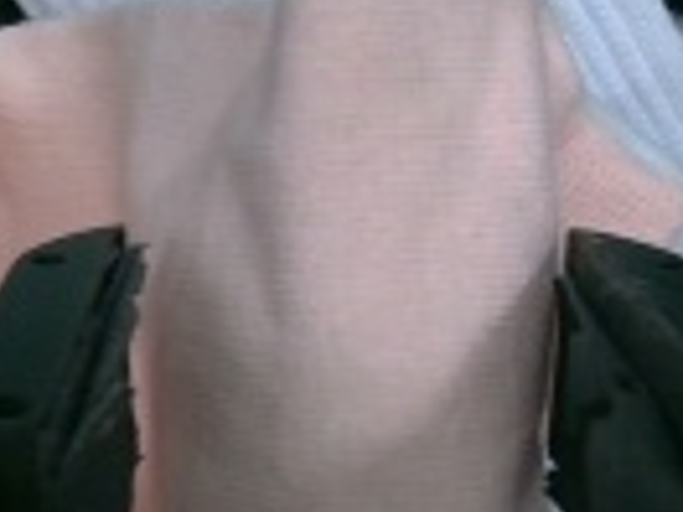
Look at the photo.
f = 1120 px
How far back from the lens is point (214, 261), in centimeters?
Its depth is about 8.9 centimeters.
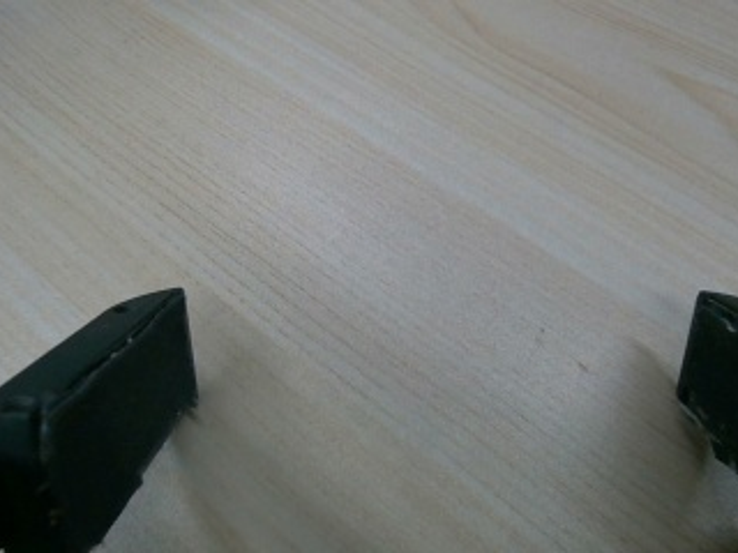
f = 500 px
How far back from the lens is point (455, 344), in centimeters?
Its depth is about 12.0 centimeters.
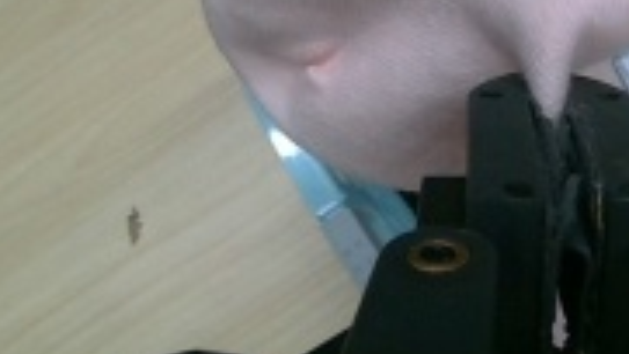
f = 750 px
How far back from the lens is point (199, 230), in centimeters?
Its depth is about 34.1 centimeters.
